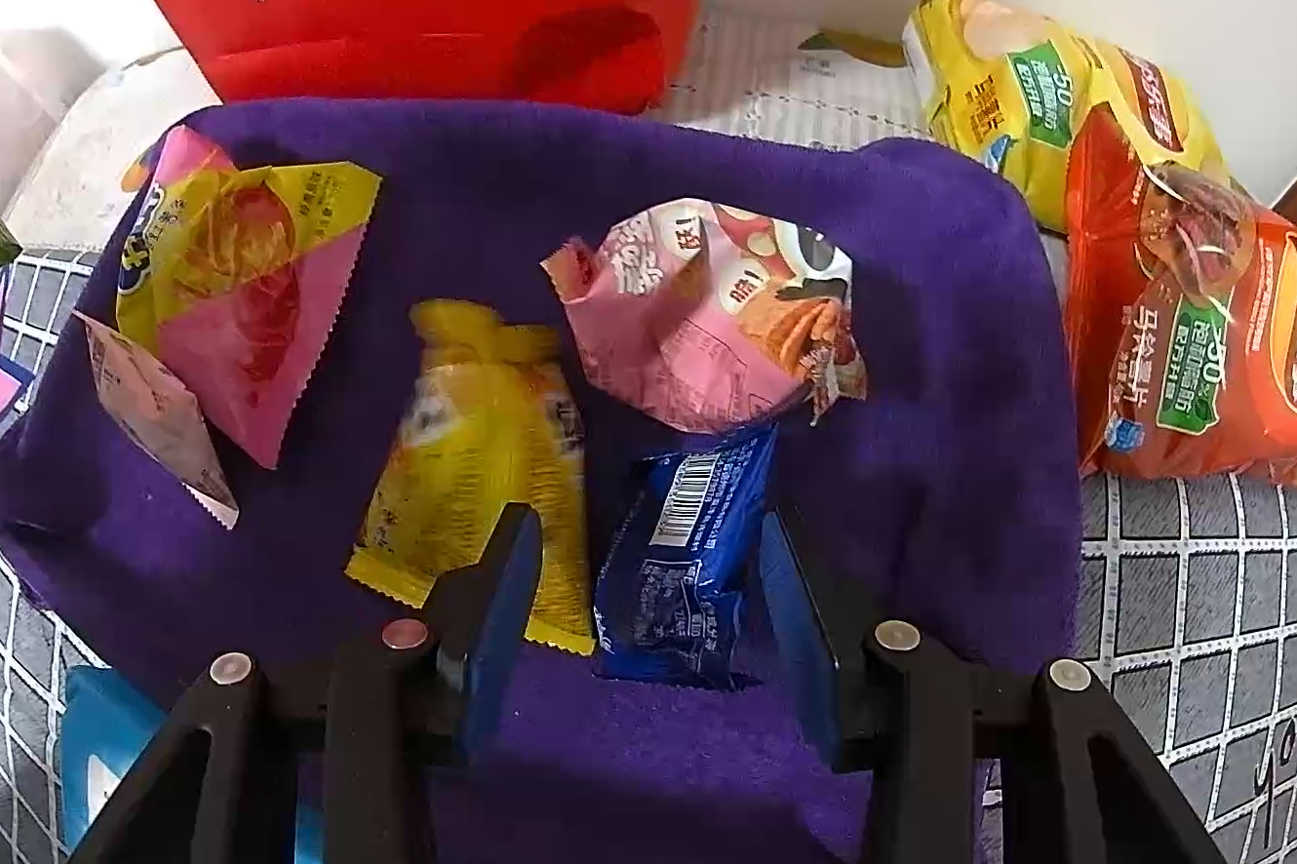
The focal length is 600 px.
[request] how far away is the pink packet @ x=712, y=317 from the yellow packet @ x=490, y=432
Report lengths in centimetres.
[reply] Roughly 5.3 cm
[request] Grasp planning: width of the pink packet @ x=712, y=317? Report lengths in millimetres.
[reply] Roughly 62 mm
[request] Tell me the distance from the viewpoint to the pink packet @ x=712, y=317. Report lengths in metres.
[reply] Roughly 0.129 m
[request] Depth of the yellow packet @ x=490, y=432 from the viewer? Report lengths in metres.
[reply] Roughly 0.117 m
